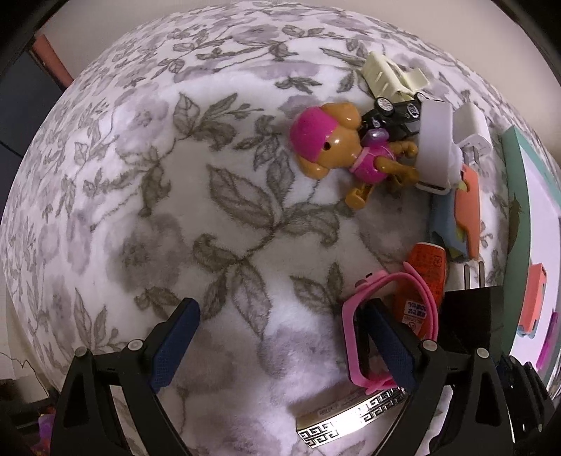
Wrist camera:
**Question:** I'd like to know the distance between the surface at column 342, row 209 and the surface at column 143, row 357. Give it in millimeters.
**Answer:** 125 millimeters

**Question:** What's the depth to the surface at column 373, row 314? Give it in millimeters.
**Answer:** 97 millimeters

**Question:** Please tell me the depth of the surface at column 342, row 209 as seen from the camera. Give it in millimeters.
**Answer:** 123 millimeters

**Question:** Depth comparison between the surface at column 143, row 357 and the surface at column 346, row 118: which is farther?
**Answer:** The surface at column 346, row 118

